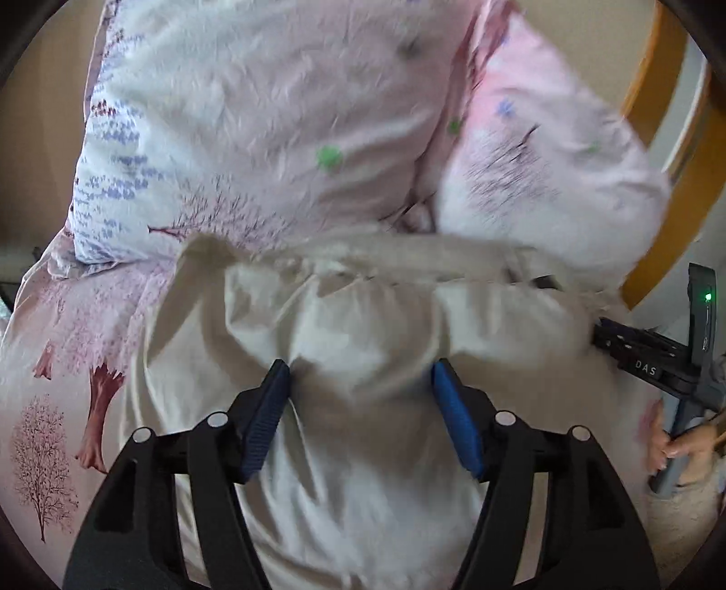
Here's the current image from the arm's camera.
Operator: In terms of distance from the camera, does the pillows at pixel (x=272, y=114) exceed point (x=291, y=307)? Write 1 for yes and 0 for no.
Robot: 1
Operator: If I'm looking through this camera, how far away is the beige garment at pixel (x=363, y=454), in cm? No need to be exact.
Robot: Approx. 10 cm.
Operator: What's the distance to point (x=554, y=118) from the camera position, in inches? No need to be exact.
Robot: Approx. 8 in.
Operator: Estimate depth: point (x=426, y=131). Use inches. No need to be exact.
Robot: Approx. 10 in.
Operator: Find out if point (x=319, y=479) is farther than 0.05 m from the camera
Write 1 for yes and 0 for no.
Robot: 1
